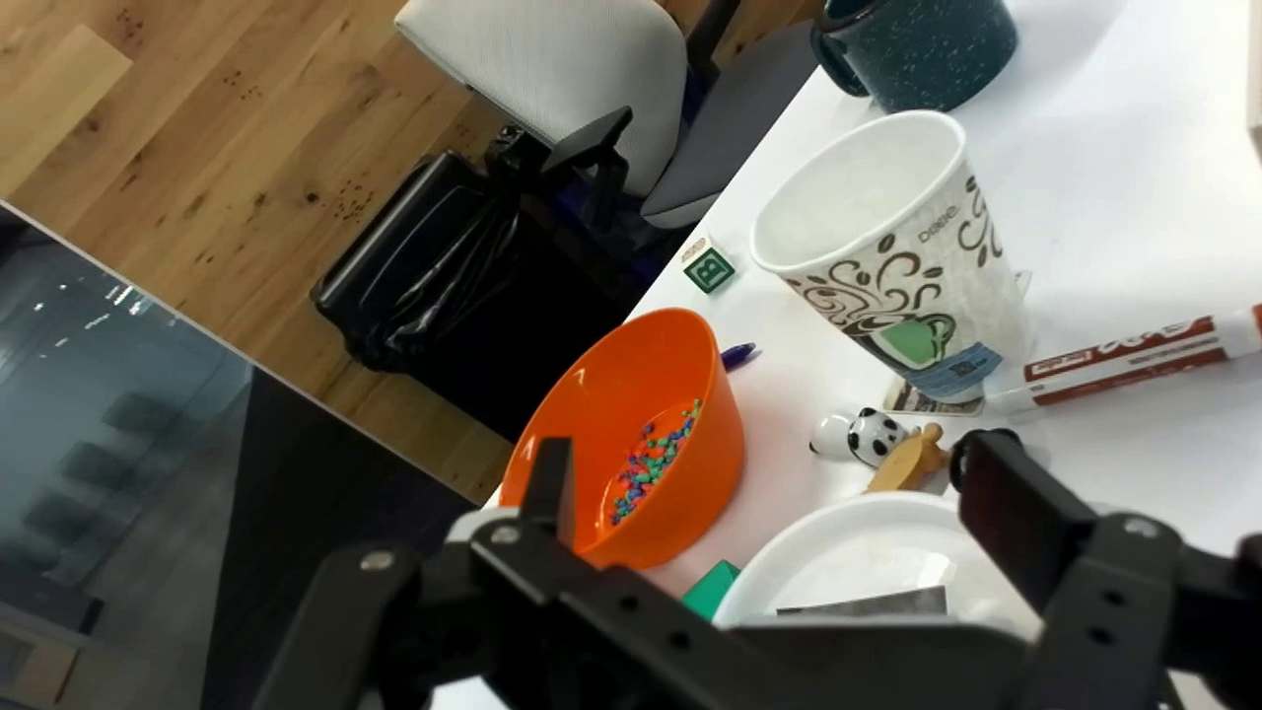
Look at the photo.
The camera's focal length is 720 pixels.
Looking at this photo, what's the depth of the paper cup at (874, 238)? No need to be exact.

27 centimetres

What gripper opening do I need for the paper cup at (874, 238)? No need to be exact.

9 centimetres

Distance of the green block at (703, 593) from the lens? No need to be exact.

33 centimetres

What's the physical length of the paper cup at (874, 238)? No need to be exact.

12 centimetres

